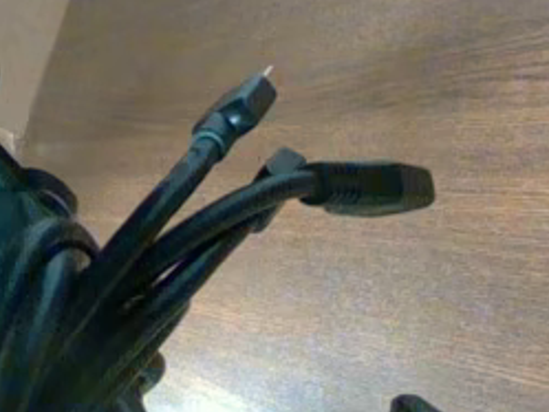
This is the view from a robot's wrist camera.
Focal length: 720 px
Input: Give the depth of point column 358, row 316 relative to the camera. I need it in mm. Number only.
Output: 492
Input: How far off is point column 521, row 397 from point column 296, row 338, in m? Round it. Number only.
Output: 0.17
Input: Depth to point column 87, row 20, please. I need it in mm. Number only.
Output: 987
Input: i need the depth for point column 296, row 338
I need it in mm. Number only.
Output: 524
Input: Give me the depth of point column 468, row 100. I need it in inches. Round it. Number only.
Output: 19
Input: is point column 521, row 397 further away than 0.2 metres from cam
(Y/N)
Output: Y
